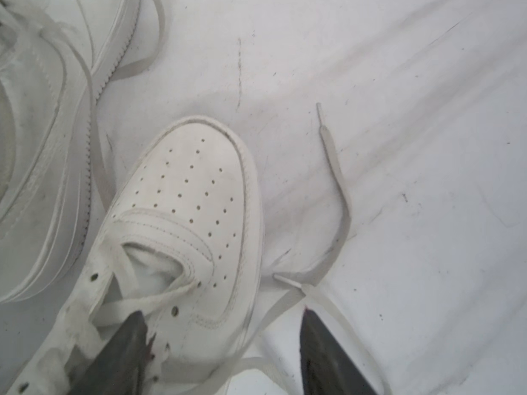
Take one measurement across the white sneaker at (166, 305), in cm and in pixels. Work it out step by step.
True size ~ 9.3 cm
Edges: (86, 259), (240, 347)
Size in the image = sqrt((240 - 86)**2 + (347 - 259)**2) = 177 px
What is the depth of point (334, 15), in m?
0.24
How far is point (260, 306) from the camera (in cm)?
18.7
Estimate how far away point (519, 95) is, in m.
0.21
